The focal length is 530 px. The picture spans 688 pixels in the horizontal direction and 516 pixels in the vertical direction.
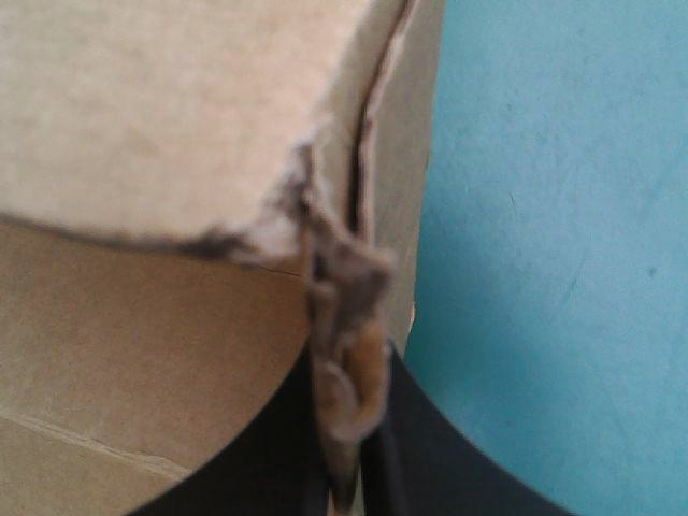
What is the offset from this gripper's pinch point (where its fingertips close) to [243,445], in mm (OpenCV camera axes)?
(-15, -2, -46)

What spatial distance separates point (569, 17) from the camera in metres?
0.30

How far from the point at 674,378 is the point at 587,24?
191 mm

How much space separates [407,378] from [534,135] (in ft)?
0.76

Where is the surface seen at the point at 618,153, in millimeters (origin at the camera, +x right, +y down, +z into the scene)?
(145, -42, 281)

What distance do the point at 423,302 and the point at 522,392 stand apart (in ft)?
0.22

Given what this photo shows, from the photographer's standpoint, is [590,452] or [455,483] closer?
[455,483]

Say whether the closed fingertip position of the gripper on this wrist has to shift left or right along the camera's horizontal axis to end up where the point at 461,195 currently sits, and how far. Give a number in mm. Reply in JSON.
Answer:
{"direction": "right", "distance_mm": 66}

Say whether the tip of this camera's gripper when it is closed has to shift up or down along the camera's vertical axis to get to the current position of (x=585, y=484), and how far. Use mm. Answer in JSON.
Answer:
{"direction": "down", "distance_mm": 92}

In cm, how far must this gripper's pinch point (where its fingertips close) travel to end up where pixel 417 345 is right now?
17.9

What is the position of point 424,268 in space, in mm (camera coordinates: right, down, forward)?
(46, 20, 299)

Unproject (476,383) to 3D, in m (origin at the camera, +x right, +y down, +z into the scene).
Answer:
(0.071, 0.080, 0.283)

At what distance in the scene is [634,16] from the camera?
0.951 ft

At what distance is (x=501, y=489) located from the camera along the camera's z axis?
0.215ft

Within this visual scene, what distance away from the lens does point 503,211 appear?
29.2 centimetres

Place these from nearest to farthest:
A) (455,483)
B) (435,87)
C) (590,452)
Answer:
(455,483) → (590,452) → (435,87)

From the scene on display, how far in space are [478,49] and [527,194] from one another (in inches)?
3.55

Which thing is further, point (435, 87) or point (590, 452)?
point (435, 87)

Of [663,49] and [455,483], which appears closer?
[455,483]

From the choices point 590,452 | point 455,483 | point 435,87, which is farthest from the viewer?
point 435,87

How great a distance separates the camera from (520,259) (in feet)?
0.94

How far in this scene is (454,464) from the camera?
0.233 ft

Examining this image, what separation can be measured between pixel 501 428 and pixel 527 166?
0.14m

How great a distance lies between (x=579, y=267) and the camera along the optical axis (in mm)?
278

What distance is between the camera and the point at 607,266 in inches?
10.80

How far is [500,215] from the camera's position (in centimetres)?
29.2

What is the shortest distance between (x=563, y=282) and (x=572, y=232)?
2.7cm
